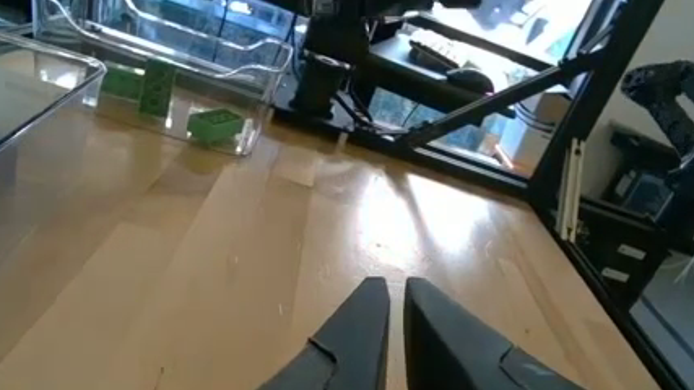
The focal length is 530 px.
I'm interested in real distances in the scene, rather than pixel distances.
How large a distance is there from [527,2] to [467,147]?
9.948ft

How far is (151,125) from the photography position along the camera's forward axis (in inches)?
22.68

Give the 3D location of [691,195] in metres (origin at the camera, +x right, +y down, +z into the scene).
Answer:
(0.530, 0.001, 0.803)

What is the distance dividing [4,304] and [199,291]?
0.119 metres

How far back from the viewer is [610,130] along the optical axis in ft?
11.480

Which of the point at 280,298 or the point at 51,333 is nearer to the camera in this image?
the point at 51,333

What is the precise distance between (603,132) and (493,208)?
3.206m

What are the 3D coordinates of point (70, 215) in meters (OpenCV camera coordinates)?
(-0.209, 0.015, 0.395)

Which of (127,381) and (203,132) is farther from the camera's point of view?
(203,132)

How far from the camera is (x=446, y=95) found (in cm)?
111.4

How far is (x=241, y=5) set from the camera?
125.3cm

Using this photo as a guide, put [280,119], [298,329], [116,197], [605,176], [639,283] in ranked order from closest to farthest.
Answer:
[298,329] → [116,197] → [280,119] → [639,283] → [605,176]

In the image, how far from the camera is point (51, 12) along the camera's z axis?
561 millimetres

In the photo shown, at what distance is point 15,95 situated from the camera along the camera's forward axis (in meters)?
0.371

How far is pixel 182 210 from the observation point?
0.453 m

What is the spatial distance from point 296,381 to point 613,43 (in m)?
0.763

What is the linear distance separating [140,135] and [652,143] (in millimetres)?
3663

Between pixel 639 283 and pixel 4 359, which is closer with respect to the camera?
pixel 4 359

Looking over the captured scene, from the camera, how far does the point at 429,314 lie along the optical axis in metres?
0.084

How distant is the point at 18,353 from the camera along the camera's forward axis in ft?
0.921

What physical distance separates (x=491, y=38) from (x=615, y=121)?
982 mm

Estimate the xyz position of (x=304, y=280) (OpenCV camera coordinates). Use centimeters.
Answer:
(-3.5, 7.0, 42.9)

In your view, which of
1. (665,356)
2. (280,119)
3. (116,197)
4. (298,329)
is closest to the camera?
(298,329)
